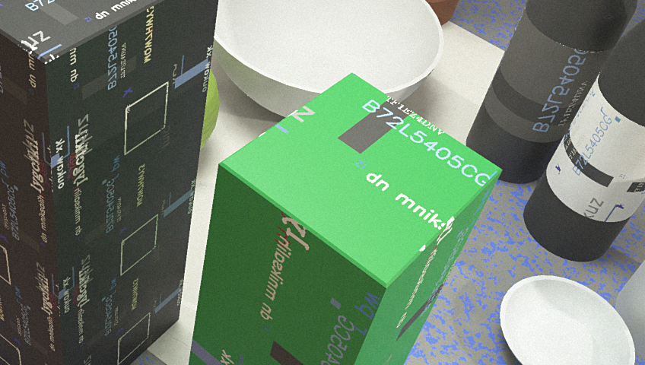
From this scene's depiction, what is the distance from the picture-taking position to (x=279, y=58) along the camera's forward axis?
599 millimetres

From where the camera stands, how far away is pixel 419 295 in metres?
0.29

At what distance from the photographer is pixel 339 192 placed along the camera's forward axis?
0.840 feet

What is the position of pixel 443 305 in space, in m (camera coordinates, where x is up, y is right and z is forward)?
(-0.072, 0.071, 0.478)

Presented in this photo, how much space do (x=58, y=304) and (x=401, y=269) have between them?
14.7cm

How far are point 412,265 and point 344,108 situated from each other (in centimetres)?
6.7

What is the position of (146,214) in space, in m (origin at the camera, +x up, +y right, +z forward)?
(-0.013, -0.072, 0.334)

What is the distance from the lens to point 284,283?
266 mm

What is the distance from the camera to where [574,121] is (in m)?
0.49

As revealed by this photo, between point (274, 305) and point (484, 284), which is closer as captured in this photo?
point (274, 305)

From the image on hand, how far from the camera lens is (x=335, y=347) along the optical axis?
0.874ft

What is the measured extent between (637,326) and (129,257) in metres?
0.30

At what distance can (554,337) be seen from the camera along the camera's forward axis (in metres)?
0.47

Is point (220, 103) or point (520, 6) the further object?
point (520, 6)

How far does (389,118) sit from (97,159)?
10.2 cm

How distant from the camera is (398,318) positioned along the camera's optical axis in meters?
0.28

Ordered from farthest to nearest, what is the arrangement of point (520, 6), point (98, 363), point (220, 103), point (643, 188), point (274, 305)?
point (520, 6) > point (220, 103) > point (643, 188) > point (98, 363) > point (274, 305)

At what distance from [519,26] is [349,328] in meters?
0.31

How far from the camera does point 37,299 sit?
323 millimetres

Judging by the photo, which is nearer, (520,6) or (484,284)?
(484,284)

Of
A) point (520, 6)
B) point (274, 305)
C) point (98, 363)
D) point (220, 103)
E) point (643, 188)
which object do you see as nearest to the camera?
point (274, 305)

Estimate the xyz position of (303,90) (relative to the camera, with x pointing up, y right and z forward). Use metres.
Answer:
(0.056, -0.012, 0.489)

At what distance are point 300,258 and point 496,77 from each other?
319 mm
